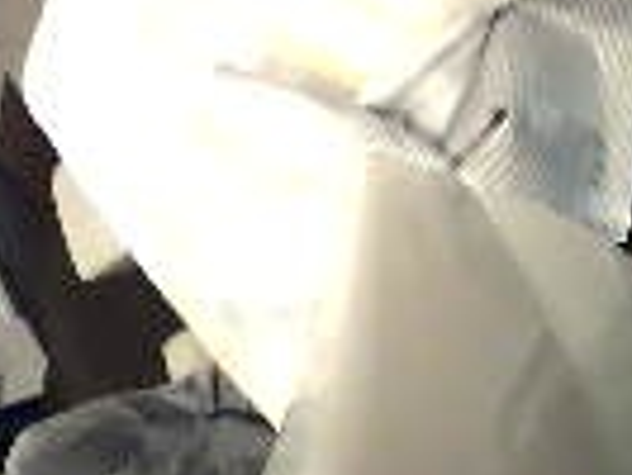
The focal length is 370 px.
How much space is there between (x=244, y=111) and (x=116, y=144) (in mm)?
245

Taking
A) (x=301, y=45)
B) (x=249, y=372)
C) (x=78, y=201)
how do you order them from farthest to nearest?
(x=78, y=201) > (x=249, y=372) > (x=301, y=45)

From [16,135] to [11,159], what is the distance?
0.218m

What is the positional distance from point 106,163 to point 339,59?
38.4 centimetres

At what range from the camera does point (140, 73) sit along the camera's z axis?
1.339ft

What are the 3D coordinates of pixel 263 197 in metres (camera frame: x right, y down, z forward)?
(-0.049, -0.038, 0.352)

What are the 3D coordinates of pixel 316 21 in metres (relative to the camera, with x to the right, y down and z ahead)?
(0.009, -0.185, 0.289)

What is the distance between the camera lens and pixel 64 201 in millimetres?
1128

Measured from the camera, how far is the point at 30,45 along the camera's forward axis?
566mm

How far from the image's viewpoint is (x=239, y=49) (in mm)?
331

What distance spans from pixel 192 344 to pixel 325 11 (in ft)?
3.044

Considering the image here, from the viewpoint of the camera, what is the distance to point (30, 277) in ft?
7.096

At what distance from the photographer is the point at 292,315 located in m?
0.369

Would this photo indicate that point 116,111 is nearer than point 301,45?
No

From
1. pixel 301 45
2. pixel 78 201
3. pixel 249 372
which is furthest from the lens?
pixel 78 201

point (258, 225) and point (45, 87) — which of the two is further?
point (45, 87)

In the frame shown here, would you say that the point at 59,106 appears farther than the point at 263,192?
Yes

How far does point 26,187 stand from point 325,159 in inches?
105.52

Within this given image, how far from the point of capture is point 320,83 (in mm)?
297

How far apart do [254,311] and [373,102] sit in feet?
0.796

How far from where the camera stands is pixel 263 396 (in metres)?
0.415

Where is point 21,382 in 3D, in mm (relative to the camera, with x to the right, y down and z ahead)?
(-2129, 1265, 2196)

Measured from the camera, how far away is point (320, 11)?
285 millimetres
